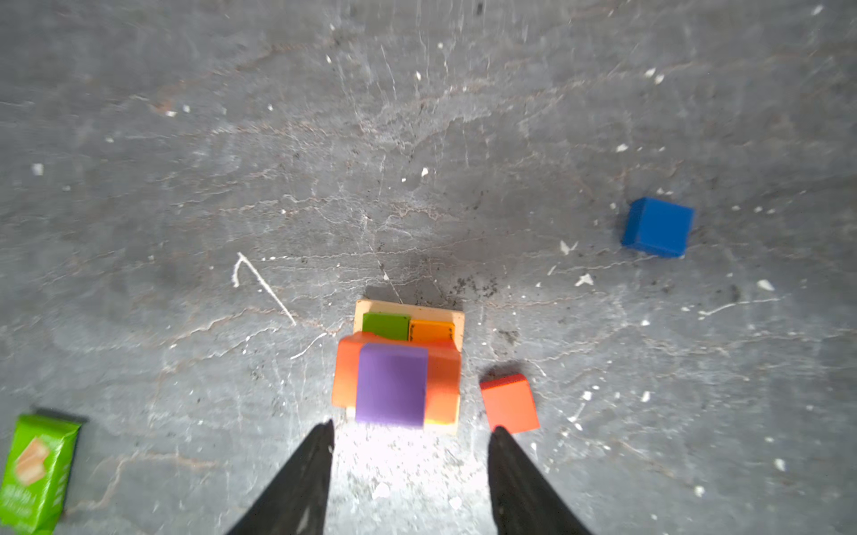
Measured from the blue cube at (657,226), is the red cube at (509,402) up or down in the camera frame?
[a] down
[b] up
[a]
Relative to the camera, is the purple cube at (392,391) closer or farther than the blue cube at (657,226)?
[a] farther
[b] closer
[b]
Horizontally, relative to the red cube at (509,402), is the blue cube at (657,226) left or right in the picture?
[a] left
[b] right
[b]
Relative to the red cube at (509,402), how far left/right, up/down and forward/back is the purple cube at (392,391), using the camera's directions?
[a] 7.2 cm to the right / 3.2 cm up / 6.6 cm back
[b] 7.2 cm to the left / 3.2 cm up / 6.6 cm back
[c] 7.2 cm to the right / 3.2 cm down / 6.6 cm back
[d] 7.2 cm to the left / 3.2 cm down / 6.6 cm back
[b]
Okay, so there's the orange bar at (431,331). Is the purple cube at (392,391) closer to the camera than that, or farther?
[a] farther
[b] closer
[b]
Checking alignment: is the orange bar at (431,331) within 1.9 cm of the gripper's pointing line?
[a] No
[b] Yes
[a]
